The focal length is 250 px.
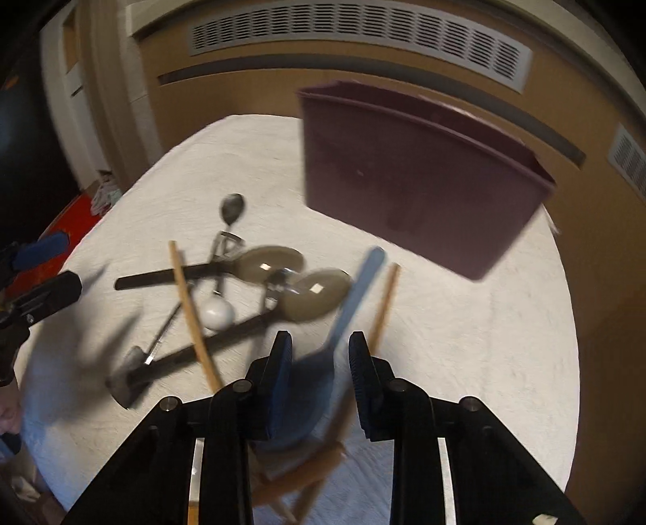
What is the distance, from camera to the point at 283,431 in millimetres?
115

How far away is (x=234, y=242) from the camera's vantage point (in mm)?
191

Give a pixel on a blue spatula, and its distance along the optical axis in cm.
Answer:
(355, 299), 16.3 cm

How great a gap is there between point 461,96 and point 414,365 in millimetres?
361

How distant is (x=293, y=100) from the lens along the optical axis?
351 millimetres

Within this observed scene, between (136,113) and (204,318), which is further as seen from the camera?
(136,113)

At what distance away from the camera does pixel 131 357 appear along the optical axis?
0.129 meters

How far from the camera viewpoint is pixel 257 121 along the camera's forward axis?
352 mm

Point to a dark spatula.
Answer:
[133, 374]

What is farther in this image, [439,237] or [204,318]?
[439,237]

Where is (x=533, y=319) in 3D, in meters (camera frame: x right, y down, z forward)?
(0.184, 0.039, 0.155)

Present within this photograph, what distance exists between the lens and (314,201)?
0.210m

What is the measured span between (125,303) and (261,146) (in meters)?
0.248

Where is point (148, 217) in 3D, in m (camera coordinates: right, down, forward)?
(-0.182, -0.060, 0.211)

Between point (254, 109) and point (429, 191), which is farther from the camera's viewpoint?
point (254, 109)

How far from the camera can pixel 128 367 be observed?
124 mm

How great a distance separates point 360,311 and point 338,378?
0.152 ft

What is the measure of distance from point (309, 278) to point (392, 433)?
0.369 feet

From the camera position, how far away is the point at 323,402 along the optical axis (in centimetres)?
12.6
